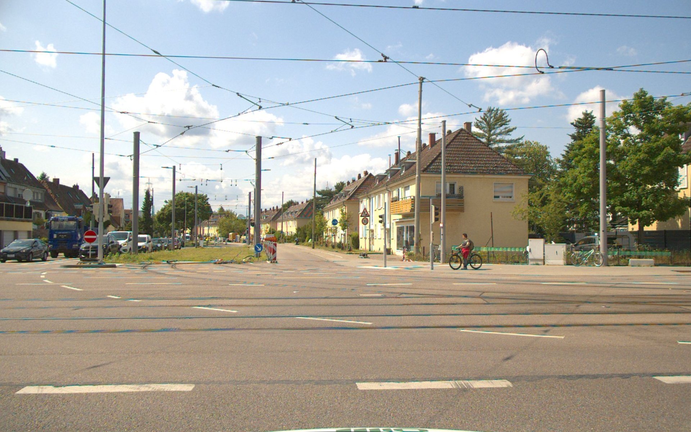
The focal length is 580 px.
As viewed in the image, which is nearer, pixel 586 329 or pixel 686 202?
pixel 586 329

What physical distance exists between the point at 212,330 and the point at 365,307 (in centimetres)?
380

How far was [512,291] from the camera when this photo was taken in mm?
15237

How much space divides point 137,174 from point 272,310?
33.4 metres

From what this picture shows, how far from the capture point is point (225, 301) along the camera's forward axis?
41.7ft

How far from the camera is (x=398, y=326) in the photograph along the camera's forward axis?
9.31 meters

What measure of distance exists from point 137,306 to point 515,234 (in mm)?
38523

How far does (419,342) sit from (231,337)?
8.71ft

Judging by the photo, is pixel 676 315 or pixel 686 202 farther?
pixel 686 202

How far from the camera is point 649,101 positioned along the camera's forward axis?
101ft

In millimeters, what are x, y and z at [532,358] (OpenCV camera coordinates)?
(2091, 1603, 6709)

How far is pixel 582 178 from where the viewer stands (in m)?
32.8

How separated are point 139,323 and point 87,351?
2438 mm

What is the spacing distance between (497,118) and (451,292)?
63.8m

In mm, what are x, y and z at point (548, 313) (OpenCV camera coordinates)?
(3729, 1811, 10994)

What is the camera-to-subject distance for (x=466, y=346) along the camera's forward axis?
295 inches

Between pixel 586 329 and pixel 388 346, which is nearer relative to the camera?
pixel 388 346

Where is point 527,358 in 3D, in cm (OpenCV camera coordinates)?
(203, 159, 668)

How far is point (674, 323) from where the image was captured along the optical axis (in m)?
9.54

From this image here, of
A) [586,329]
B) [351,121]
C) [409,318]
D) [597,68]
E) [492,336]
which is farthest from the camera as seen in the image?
[351,121]

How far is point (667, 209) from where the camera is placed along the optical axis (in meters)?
32.0

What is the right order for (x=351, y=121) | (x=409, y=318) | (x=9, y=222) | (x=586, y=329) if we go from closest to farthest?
(x=586, y=329), (x=409, y=318), (x=351, y=121), (x=9, y=222)

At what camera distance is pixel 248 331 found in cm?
869
